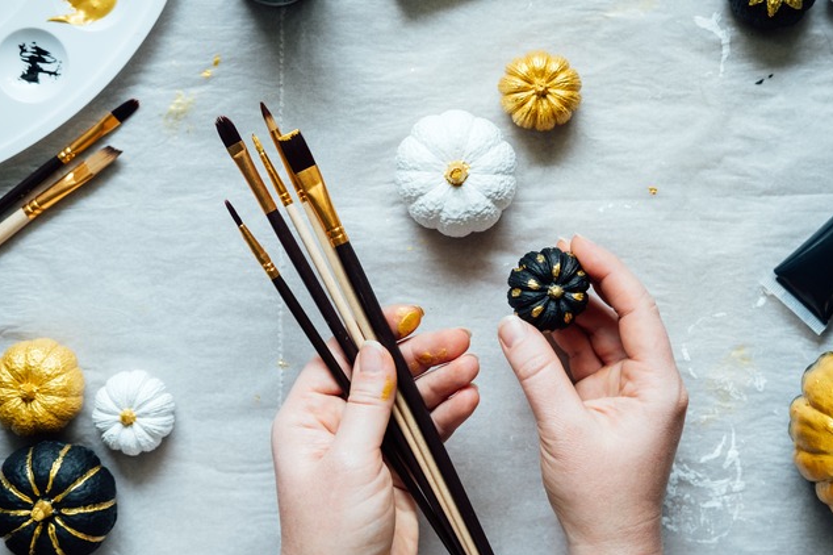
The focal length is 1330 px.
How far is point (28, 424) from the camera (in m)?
0.773
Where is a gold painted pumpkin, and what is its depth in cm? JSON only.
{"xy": [36, 387], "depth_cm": 77.1}
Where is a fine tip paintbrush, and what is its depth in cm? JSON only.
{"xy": [343, 382], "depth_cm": 74.3}
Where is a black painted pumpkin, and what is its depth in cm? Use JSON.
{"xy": [53, 503], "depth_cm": 75.6}
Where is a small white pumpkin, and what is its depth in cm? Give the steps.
Location: (456, 172)
Edge pixels: (432, 116), (478, 230)
Size in the image = sqrt((478 - 432)^2 + (230 - 116)^2) = 123 px
True size ≈ 7.2 cm
Distance from the camera = focal length * true size / size in the image = 1330 * 7.2 / 123 = 77.9 cm
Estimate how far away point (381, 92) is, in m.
0.803
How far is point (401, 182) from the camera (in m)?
0.775
